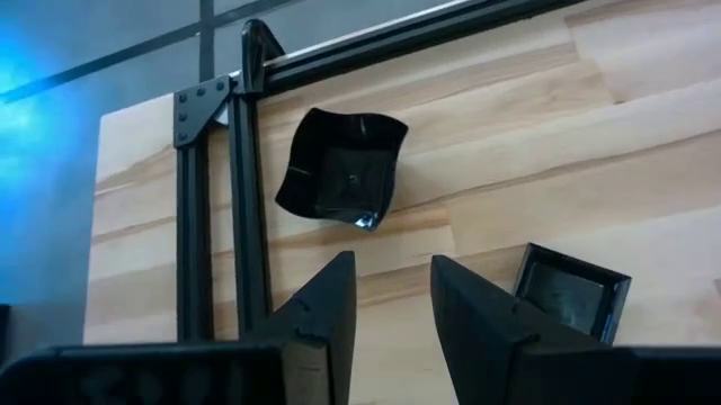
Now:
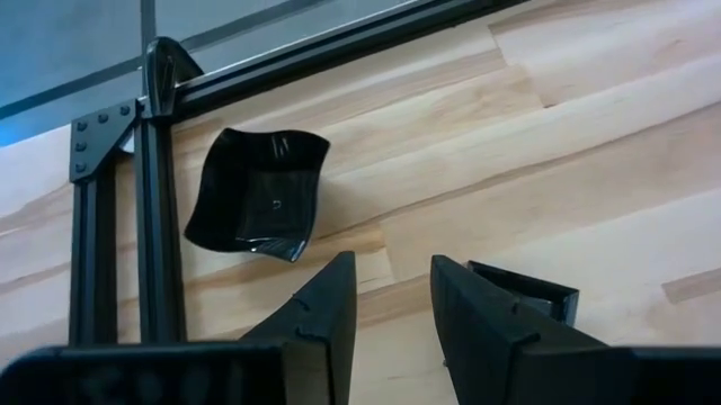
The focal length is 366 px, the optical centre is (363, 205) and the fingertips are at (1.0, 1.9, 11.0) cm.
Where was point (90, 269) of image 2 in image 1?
[193, 226]
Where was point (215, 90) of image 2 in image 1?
[299, 71]
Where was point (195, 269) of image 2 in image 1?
[278, 231]
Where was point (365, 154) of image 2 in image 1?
[437, 138]
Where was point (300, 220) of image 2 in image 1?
[375, 195]
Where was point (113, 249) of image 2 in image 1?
[207, 208]
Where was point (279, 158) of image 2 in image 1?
[359, 137]
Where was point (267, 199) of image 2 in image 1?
[345, 174]
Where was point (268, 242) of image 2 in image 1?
[346, 212]
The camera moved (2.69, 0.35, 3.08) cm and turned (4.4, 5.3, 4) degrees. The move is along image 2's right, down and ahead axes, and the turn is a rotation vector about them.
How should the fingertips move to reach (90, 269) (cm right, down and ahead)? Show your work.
Match in image 1: (193, 226)
Lens distortion: small
Without the rotation = (193, 226) rotated by (-4.4, -5.3, -4) degrees = (151, 270)
Shift in x = 151 − 90 = 61 px
Pixels from centre = 151 − 363 = -212 px
Depth = (focal length × move right − pixels from centre × move ahead) ÷ shift = (366 × 2.69 − (-212) × 3.08) ÷ 61 = (984.54 − (-652.96)) ÷ 61 = 1637.5 ÷ 61 = 26.8 cm
Right of the camera ≈ -20.2 cm
Down from the camera ≈ 4.7 cm
From the fingertips = (right, down, depth) − fingertips = (-20.2, 4.7, 26.8) − (1.0, 1.9, 11.0) = (-21.2, 2.8, 15.8) cm
If I closed now, would that point be between the fingertips? no
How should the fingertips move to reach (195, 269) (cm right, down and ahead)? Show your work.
Match in image 1: (278, 231)
Lens distortion: small
Without the rotation = (278, 231) rotated by (-4.4, -5.3, -4) degrees = (244, 268)
Shift in x = 244 − 195 = 49 px
Pixels from centre = 244 − 363 = -119 px
Depth = (focal length × move right − pixels from centre × move ahead) ÷ shift = (366 × 2.69 − (-119) × 3.08) ÷ 49 = (984.54 − (-366.52)) ÷ 49 = 1351.06 ÷ 49 = 27.6 cm
Right of the camera = (x − centre x) × depth ÷ focal length = (195 − 363) × 27.6 ÷ 366 = -12.7 cm
Down from the camera = (y − centre y) × depth ÷ focal length = (269 − 205) × 27.6 ÷ 366 = 4.8 cm
From the fingertips = (right, down, depth) − fingertips = (-12.7, 4.8, 27.6) − (1.0, 1.9, 11.0) = (-13.7, 2.9, 16.6) cm
If I closed now, would that point be between the fingertips? no
